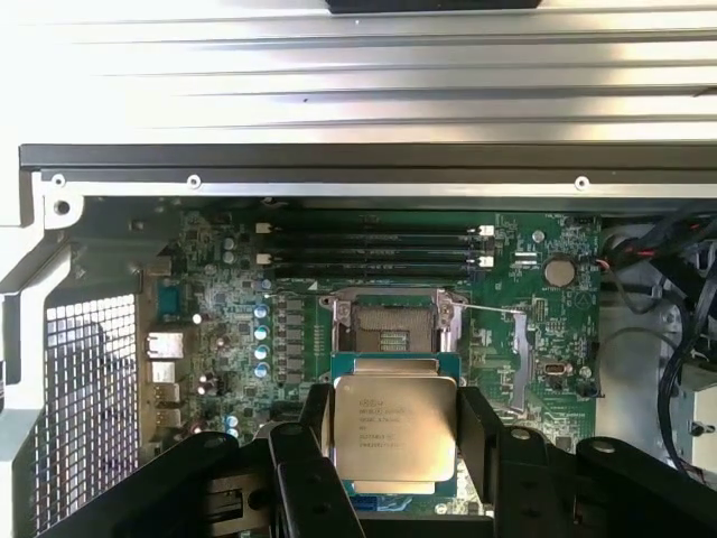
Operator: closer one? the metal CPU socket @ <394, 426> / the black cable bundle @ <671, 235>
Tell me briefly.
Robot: The nearer one is the metal CPU socket.
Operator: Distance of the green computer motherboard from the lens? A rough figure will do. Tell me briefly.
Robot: Approximately 312mm.
